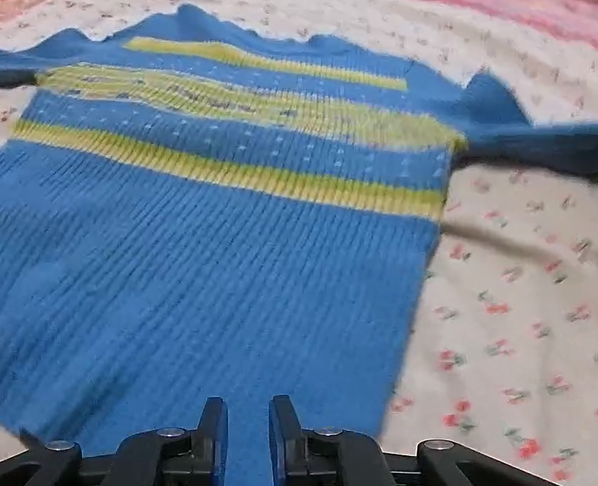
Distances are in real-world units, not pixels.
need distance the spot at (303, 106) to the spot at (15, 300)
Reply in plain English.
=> 0.256 m or so.
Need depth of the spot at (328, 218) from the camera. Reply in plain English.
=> I'd estimate 0.313 m.
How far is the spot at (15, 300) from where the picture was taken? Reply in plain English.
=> The camera is 0.262 m from the spot at (15, 300).
